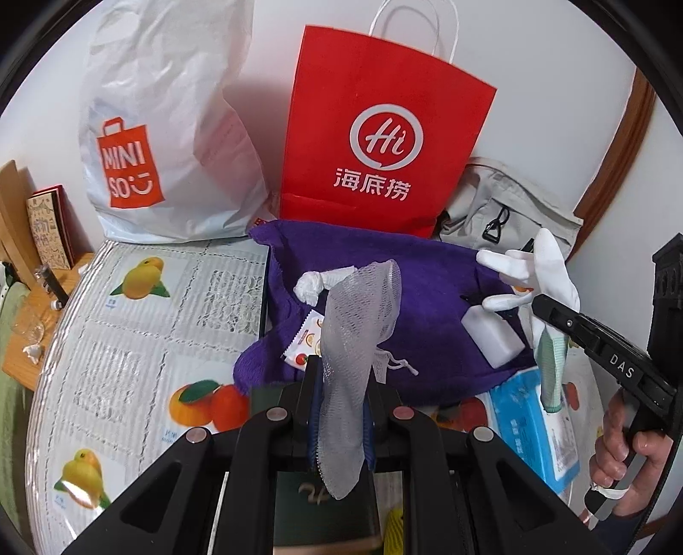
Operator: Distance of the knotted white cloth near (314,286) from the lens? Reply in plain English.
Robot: I'd estimate 274 mm.
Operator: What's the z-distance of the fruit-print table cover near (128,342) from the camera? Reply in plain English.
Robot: 203 mm or so.
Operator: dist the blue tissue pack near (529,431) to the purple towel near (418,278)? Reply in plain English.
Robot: About 242 mm, straight-line.
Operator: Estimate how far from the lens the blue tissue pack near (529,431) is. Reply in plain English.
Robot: Depth: 186 mm.
